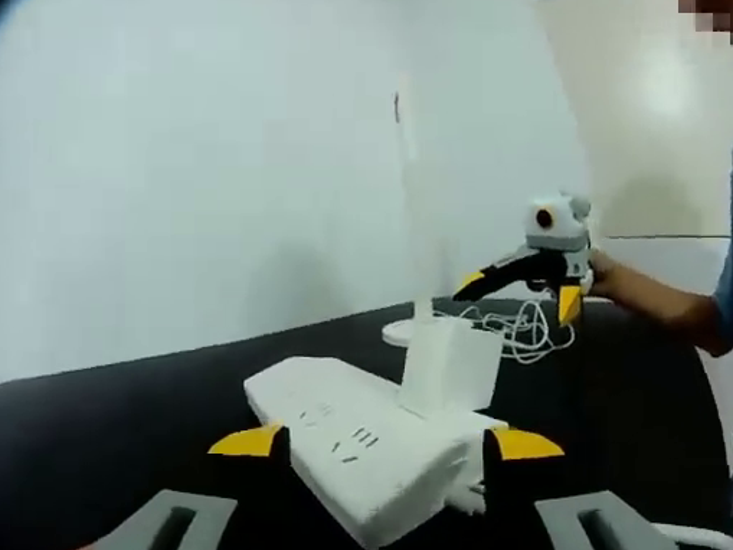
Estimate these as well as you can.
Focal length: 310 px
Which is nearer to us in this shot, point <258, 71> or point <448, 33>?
Point <258, 71>.
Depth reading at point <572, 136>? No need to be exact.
55 centimetres.
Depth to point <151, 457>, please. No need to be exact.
15 centimetres.
